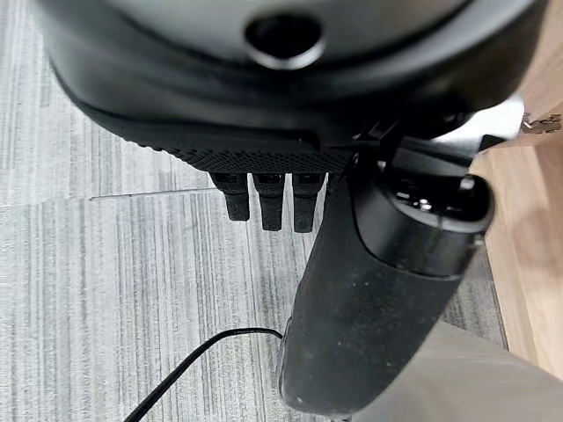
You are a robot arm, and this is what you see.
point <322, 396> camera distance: 10 centimeters
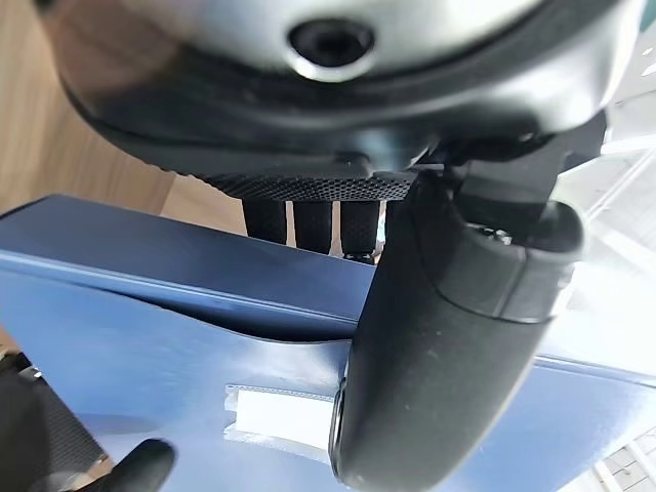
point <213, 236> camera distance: 12 centimeters
